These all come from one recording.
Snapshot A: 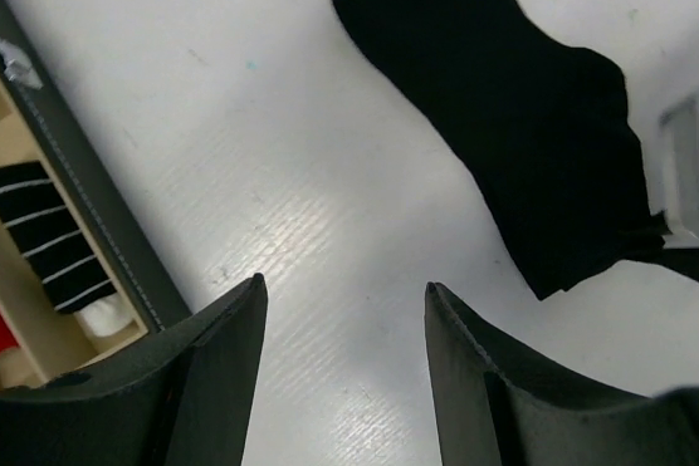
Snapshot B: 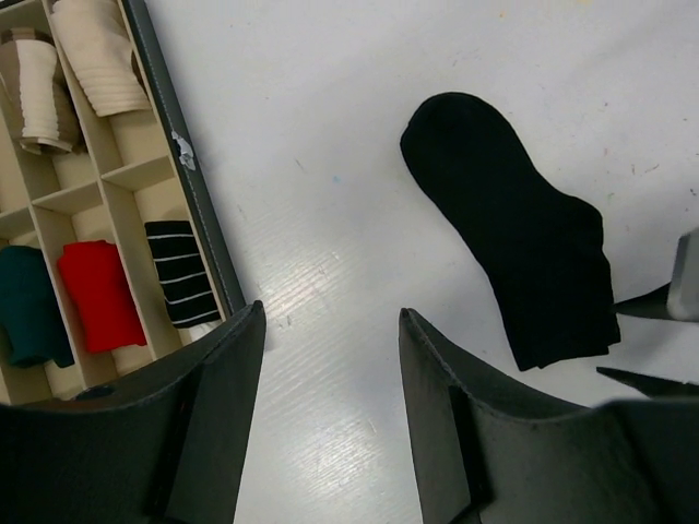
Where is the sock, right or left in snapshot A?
Left.
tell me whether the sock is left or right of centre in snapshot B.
Right.
